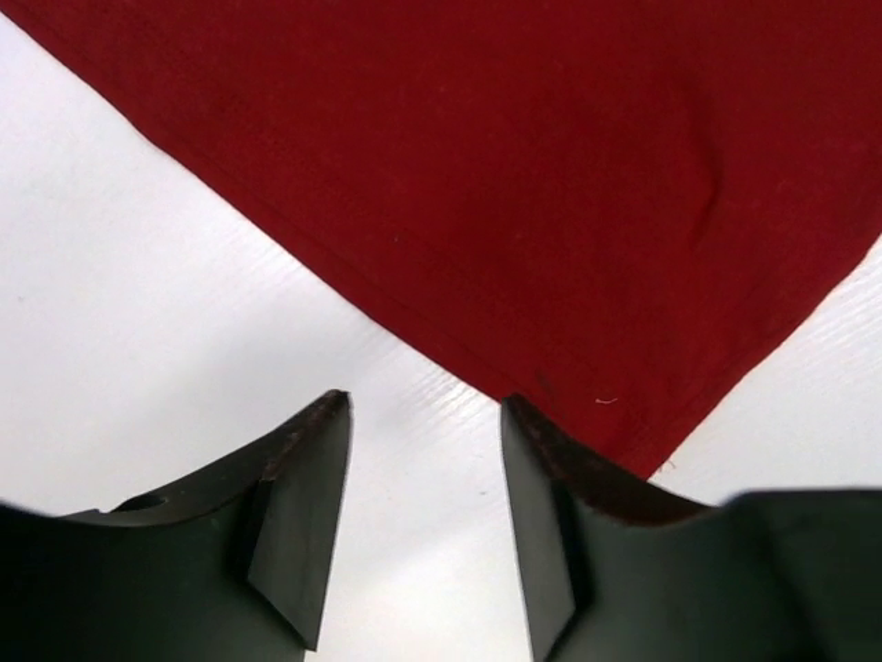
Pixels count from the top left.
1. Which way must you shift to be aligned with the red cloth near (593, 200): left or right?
Right.
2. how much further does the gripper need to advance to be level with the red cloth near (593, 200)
Approx. 82 mm.
